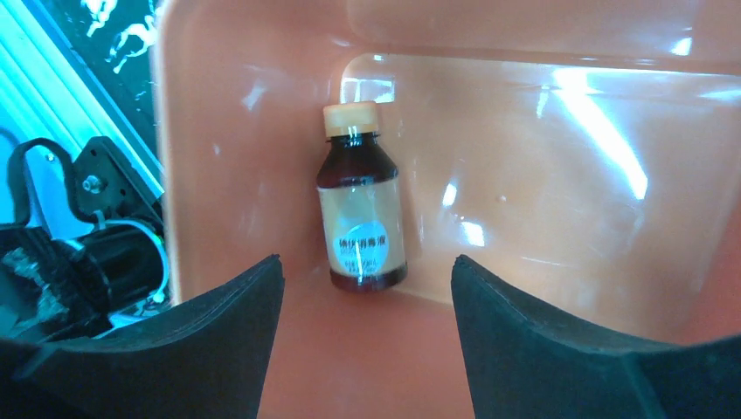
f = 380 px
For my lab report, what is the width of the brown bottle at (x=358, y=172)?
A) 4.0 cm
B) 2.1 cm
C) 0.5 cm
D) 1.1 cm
A)

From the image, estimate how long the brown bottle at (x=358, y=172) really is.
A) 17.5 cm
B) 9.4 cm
B)

